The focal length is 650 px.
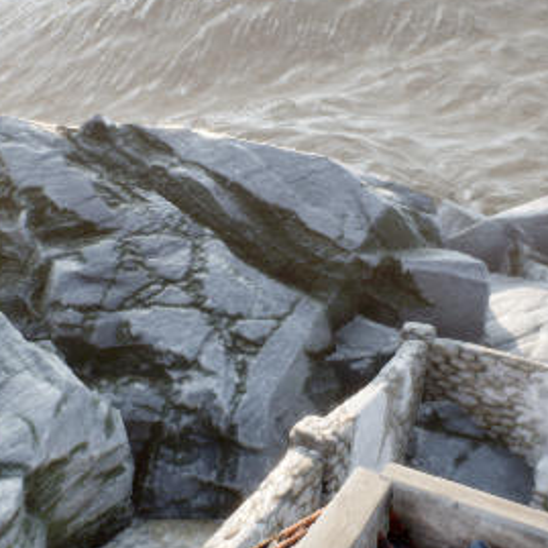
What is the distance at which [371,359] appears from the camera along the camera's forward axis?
16.4 metres

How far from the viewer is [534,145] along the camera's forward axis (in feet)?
163

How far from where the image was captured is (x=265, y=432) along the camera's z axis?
1325cm

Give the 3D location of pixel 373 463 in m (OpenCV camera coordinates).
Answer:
(1.79, 3.38, 12.50)

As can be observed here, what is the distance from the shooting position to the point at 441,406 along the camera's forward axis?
15204mm

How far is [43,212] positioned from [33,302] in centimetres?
249

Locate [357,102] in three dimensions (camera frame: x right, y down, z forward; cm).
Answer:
(819, -1715, 6337)

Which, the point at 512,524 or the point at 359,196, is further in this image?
the point at 359,196

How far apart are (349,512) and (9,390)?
9575 mm

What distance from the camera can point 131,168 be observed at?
18.3 metres

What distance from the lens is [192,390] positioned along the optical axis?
1335cm

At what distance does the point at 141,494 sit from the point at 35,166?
903 cm

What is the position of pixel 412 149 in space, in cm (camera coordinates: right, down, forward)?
(1063, -981, 5010)

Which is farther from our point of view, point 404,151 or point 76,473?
point 404,151

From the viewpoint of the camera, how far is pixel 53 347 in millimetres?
14123

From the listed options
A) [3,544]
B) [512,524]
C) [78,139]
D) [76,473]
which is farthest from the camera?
[78,139]

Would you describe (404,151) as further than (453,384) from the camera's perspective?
Yes

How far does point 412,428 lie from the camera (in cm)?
1510

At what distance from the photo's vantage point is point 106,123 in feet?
61.8

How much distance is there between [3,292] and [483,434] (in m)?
11.8

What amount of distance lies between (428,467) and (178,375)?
5.71m

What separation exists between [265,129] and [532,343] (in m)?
32.7

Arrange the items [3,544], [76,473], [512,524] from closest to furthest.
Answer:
[512,524], [3,544], [76,473]
